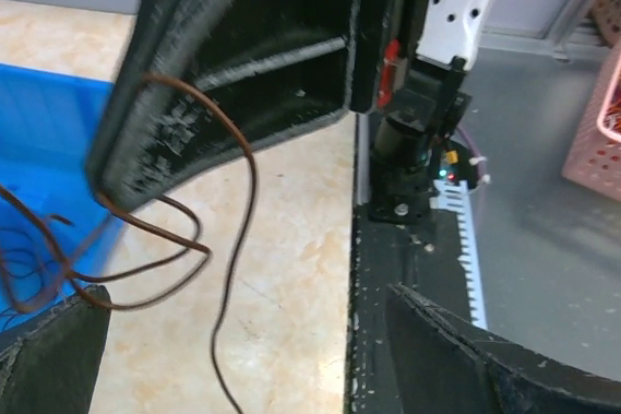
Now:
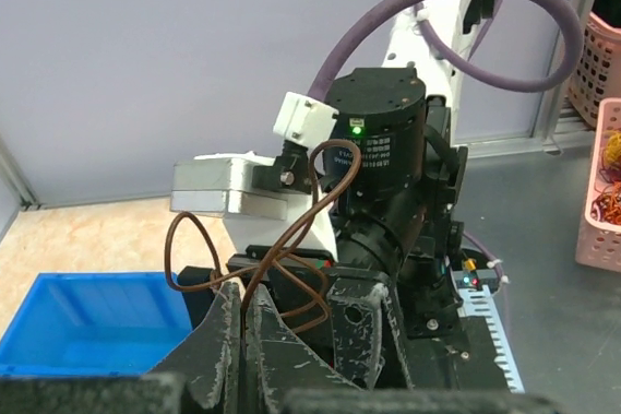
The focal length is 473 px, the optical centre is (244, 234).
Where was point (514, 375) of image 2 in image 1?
[475, 276]
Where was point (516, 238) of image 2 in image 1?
[505, 140]
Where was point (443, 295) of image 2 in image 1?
[418, 182]
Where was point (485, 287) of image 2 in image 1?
[462, 183]
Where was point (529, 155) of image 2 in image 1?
[537, 58]
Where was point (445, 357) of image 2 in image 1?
[407, 247]
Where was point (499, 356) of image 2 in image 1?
[463, 255]
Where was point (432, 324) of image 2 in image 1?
[401, 210]
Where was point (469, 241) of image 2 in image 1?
[457, 132]
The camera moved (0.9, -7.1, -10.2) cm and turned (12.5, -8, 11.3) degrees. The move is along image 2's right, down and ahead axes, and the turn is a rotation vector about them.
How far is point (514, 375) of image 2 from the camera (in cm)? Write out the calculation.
Match in image 1: (475, 276)
Lens distortion: small
Without the rotation = (475, 276) rotated by (-12.5, 8, -11.3) degrees = (589, 332)
Shift in x = 589 - 514 = 75 px
Pixels from centre = 589 - 244 = 345 px
Depth = (focal length * move right - pixels from centre * move ahead) / shift = (473 * 0.9 - 345 * (-10.2)) / 75 = (425.7 - (-3519)) / 75 = 3944.7 / 75 = 52.6 cm
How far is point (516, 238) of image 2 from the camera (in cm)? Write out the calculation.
Match in image 1: (505, 140)
Lens distortion: small
Without the rotation = (505, 140) rotated by (-12.5, 8, -11.3) degrees = (573, 182)
Shift in x = 573 - 516 = 57 px
Pixels from centre = 573 - 244 = 329 px
Depth = (focal length * move right - pixels from centre * move ahead) / shift = (473 * 0.9 - 329 * (-10.2)) / 57 = (425.7 - (-3355.8)) / 57 = 3781.5 / 57 = 66.3 cm
